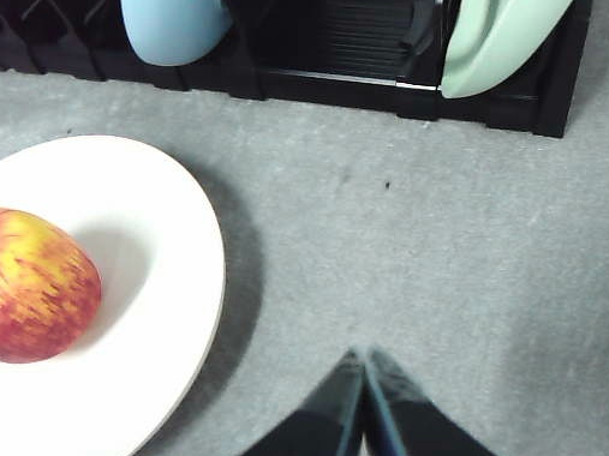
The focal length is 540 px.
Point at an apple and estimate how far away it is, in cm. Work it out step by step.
Location: (36, 282)
Edge pixels: (36, 216), (36, 360)
Size in the image = 360 − 216 = 144 px
Physical size ≈ 6.8 cm
Distance = focal length × physical size / size in the image = 540 × 6.8 / 144 = 25.5 cm
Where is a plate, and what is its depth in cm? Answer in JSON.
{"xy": [73, 413], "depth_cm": 26.7}
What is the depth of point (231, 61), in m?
0.320
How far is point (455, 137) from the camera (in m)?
0.304
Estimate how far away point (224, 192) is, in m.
0.316
